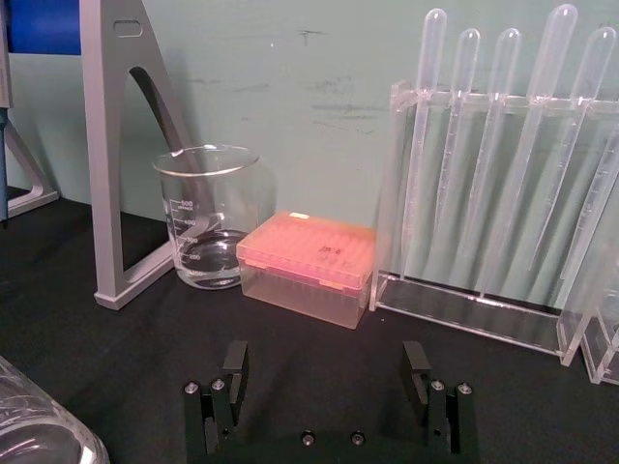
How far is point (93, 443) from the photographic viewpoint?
0.652 ft

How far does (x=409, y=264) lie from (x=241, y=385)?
0.266m

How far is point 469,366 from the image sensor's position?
0.279 meters

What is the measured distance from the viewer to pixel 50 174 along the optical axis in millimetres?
552

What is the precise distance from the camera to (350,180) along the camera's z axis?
0.367 m

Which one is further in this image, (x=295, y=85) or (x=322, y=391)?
(x=295, y=85)

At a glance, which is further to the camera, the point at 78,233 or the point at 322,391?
the point at 78,233

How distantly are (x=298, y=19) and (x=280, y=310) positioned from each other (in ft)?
0.826

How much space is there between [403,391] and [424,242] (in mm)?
148

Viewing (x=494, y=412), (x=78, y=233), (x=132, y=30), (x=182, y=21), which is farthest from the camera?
(x=78, y=233)

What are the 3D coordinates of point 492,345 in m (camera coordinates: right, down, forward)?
(0.147, 0.090, 0.299)

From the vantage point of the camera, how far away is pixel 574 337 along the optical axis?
10.67 inches

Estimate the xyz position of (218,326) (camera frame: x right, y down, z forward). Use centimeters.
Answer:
(-7.5, 7.9, 31.9)

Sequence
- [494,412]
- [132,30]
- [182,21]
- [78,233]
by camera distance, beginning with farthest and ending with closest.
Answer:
[78,233] → [182,21] → [132,30] → [494,412]

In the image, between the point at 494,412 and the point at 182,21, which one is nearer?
the point at 494,412

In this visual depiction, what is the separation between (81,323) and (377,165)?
293mm

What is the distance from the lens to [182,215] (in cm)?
32.7

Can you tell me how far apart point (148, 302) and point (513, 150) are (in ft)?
1.108

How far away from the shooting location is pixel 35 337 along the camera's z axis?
0.305m

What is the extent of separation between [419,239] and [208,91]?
0.258 metres

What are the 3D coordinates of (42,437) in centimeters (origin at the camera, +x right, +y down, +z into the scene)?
(-13.5, 10.4, 19.2)

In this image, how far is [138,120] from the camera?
44.3 centimetres

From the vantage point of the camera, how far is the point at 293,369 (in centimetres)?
27.7
